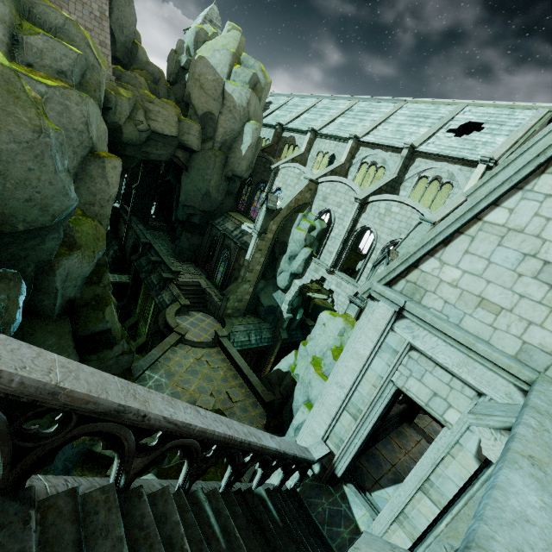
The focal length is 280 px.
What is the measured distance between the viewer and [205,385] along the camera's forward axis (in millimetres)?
19031

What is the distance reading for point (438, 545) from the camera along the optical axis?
12.5 ft

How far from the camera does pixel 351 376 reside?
6637 mm

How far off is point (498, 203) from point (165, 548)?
702 cm

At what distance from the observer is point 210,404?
1759 cm

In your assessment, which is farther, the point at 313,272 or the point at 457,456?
the point at 313,272

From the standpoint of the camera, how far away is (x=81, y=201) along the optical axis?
15500mm

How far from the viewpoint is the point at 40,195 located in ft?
27.9

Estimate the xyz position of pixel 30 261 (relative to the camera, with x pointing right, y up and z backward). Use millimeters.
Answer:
(-9085, 527, -10219)

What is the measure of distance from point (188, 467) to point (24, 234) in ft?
33.7

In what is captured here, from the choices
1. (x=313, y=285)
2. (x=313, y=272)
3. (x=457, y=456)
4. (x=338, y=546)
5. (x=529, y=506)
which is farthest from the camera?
(x=313, y=285)

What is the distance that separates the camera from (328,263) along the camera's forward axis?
24.7 meters

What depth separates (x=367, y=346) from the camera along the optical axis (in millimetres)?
6371

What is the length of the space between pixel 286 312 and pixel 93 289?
56.4ft

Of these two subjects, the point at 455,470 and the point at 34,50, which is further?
the point at 34,50

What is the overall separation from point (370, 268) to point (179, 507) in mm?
20529

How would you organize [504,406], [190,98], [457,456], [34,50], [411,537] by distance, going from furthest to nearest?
[190,98]
[34,50]
[411,537]
[457,456]
[504,406]

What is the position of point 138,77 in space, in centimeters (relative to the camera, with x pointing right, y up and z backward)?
(-1183, 1710, -2373)

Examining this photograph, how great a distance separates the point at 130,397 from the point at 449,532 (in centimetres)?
453

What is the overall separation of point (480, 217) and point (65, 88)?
17.3m

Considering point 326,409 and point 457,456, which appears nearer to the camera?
point 457,456

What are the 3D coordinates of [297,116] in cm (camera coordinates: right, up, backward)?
(280, 2027, -3516)

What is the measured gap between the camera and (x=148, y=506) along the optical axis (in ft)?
9.41
